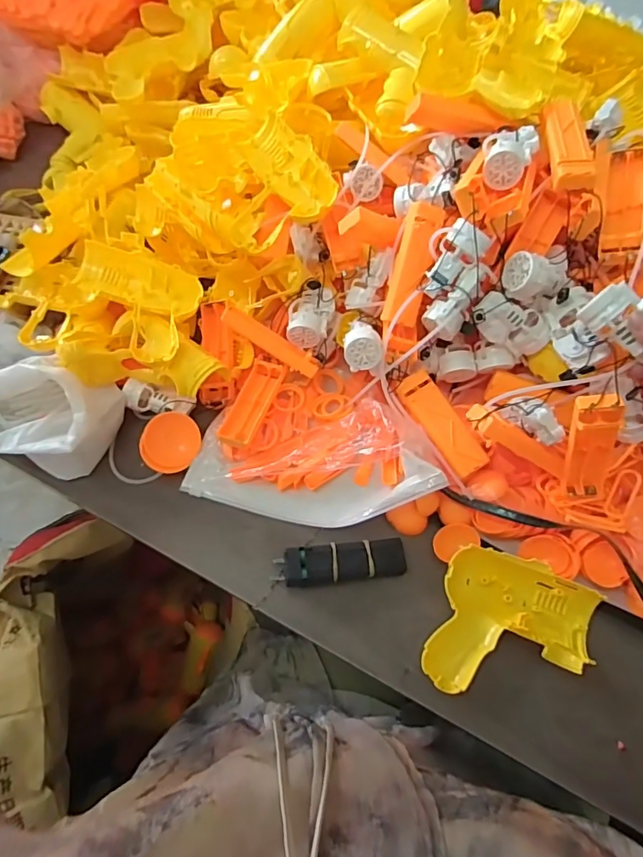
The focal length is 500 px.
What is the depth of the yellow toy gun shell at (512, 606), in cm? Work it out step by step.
Opposite edges: (420, 664), (595, 664)
Actual size: about 14.9 cm
Size in the image = 595 - 420 = 175 px
Depth = focal length * actual size / size in the image = 500 * 14.9 / 175 = 42.6 cm
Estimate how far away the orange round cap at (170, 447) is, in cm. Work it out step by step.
Opposite edges: (170, 412), (170, 474)
Actual size: about 6.4 cm
Size in the image = 474 - 412 = 62 px
Depth = focal length * actual size / size in the image = 500 * 6.4 / 62 = 51.6 cm
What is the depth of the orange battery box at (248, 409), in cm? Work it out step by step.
Opposite edges: (272, 362), (229, 447)
Actual size: about 9.8 cm
Size in the image = sqrt((272 - 229)^2 + (447 - 362)^2) = 95 px
Depth = focal length * actual size / size in the image = 500 * 9.8 / 95 = 51.6 cm
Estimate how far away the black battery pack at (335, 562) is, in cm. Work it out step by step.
Opposite edges: (280, 570), (405, 556)
Actual size: about 11.5 cm
Size in the image = sqrt((405 - 280)^2 + (570 - 556)^2) = 126 px
Depth = focal length * actual size / size in the image = 500 * 11.5 / 126 = 45.6 cm
